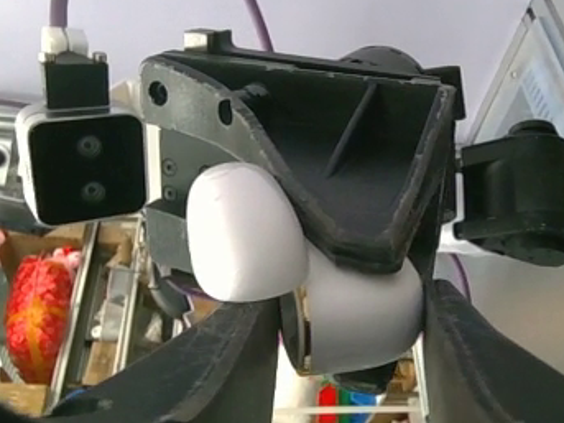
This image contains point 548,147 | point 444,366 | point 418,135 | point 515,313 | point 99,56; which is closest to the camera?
point 444,366

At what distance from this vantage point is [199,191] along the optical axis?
139mm

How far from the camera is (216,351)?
0.306 feet

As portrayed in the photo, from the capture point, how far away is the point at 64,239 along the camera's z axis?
12.815 ft

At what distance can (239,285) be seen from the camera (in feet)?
0.399

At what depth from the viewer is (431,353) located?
120 mm

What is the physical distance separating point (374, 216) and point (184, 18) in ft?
1.966

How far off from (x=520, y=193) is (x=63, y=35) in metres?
0.277

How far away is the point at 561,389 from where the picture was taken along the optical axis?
7.4 centimetres

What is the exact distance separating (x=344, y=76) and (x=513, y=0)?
554 mm

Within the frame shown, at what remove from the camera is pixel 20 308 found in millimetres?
3513

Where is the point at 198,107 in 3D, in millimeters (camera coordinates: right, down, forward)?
(-25, -31, 200)

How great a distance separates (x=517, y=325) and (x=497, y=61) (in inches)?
11.99

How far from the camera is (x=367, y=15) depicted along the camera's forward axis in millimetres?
682

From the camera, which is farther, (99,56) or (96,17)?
(96,17)

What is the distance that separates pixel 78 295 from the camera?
3.631 meters

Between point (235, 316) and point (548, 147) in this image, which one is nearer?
point (235, 316)

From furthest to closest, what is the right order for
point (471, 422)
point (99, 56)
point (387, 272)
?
point (99, 56) > point (387, 272) > point (471, 422)

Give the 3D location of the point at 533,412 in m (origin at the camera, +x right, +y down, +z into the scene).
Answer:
(0.026, 0.021, 0.064)

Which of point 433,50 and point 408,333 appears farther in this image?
point 433,50

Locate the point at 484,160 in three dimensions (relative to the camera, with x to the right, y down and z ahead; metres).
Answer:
(0.135, -0.034, 0.416)

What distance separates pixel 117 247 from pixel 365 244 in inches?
153.34
